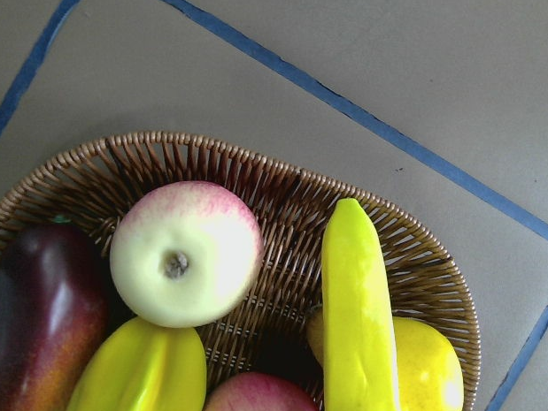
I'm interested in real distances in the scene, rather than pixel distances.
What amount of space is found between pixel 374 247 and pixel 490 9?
202 mm

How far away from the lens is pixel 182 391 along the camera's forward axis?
0.687ft

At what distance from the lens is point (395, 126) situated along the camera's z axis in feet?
0.940

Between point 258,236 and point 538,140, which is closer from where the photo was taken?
point 258,236

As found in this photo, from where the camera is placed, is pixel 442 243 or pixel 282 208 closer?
pixel 282 208

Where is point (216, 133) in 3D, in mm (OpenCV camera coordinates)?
(-39, -49, 274)

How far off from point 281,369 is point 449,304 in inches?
4.69

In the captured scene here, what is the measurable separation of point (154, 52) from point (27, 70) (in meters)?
0.081

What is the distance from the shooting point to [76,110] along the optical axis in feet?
0.865

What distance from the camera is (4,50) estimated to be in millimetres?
256

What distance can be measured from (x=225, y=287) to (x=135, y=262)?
0.046m

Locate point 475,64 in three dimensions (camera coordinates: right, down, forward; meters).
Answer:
(0.143, -0.100, 0.289)

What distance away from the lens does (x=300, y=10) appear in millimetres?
273

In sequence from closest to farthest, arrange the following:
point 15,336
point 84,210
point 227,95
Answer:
point 15,336
point 84,210
point 227,95

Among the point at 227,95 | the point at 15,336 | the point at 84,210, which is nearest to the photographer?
the point at 15,336

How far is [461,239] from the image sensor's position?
0.299 metres

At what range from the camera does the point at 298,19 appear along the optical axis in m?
0.273

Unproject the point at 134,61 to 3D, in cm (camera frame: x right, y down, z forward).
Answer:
(-9.1, -9.4, 26.5)

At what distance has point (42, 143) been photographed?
26.3 cm

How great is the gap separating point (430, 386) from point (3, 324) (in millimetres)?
223

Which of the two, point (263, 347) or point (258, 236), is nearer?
point (258, 236)

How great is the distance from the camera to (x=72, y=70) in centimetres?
26.1
